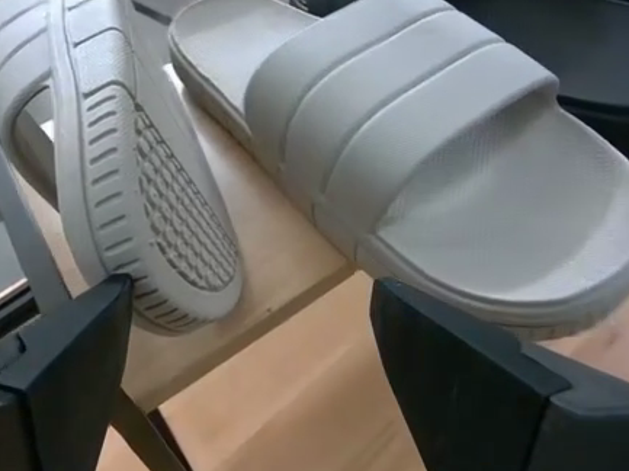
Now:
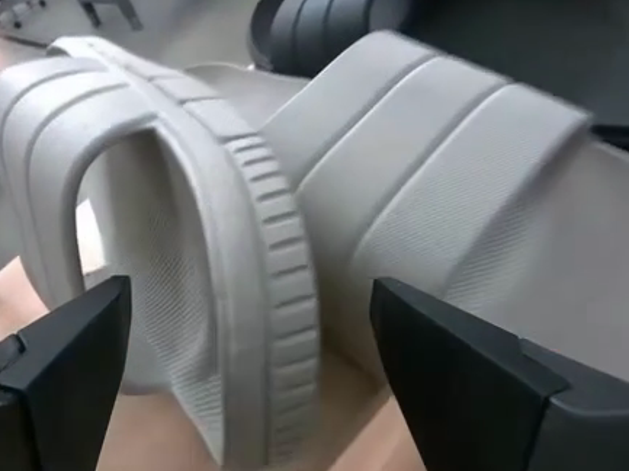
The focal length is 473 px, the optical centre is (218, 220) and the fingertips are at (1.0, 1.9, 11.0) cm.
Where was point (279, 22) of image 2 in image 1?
out of view
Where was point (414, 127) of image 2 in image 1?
[418, 57]
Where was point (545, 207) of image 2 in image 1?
[502, 145]
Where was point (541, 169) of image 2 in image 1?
[502, 109]
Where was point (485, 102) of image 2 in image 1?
[478, 50]
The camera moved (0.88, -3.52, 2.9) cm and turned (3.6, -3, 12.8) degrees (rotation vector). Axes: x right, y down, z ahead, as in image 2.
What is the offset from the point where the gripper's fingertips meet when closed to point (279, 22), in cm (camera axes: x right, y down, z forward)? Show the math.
Match in image 1: out of view, so can't triangulate
Estimated depth ≈ 24.7 cm
Right of the camera = (x - centre x) · depth / focal length = (279 - 218) · 24.7 / 473 = 3.2 cm
Down from the camera = (y - centre y) · depth / focal length = (22 - 220) · 24.7 / 473 = -10.3 cm
Offset = (right, down, depth) - fingertips = (3.2, -10.3, 24.7) - (1.0, 1.9, 11.0) = (2.2, -12.2, 13.7) cm
Would the fingertips close on that exact spot? no
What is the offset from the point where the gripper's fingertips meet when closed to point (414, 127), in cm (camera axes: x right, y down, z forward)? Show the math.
Match in image 1: (418, 57)
Lens distortion: small
Corrected for the turn = (418, 57) rotated by (-3.6, 3, -12.8) degrees = (405, 44)
Parallax in y = 44 - 127 = -83 px
Pixels from centre = 44 - 220 = -176 px
Depth = (focal length · move down - pixels from centre · move ahead) / parallax = (473 · (-3.52) - (-176) · 2.9) / (-83) = (-1664.96 - (-510.4)) / (-83) = -1154.56 / (-83) = 13.9 cm
Right of the camera = (x - centre x) · depth / focal length = (414 - 218) · 13.9 / 473 = 5.8 cm
Down from the camera = (y - centre y) · depth / focal length = (127 - 220) · 13.9 / 473 = -2.7 cm
Offset = (right, down, depth) - fingertips = (5.8, -2.7, 13.9) - (1.0, 1.9, 11.0) = (4.8, -4.6, 2.9) cm
Would the fingertips close on that exact spot? no
